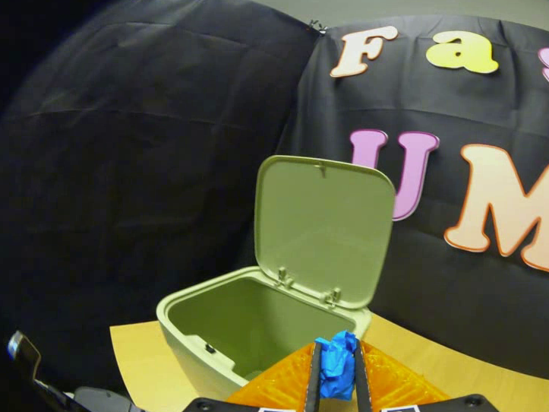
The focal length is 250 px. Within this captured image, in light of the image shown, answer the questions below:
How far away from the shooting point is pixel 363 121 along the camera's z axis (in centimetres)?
73.9

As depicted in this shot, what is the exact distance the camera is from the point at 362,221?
0.25 metres

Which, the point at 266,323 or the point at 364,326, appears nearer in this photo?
the point at 364,326

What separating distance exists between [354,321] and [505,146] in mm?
572

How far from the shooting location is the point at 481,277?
39.3 centimetres

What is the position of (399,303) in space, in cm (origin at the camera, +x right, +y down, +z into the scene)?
(35.5, 32.5, 58.6)

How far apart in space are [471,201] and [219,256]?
89.6 centimetres

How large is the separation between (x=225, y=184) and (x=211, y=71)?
52.4 cm

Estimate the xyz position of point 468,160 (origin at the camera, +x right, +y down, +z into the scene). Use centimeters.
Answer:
(46.2, -14.8, 44.8)

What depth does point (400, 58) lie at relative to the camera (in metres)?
0.62

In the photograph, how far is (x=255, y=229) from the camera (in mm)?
340

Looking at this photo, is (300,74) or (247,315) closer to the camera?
(247,315)

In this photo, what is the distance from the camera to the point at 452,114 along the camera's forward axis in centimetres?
48.0

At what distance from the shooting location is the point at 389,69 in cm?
65.6

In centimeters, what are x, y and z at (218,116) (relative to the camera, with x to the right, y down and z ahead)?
(-22.8, -37.7, 83.6)

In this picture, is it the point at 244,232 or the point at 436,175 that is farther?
the point at 244,232

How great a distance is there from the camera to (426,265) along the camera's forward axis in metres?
0.53

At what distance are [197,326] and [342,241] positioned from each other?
230 millimetres

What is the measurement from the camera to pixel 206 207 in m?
0.89

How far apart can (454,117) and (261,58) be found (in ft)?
2.54

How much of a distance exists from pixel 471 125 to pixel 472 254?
1.271 feet
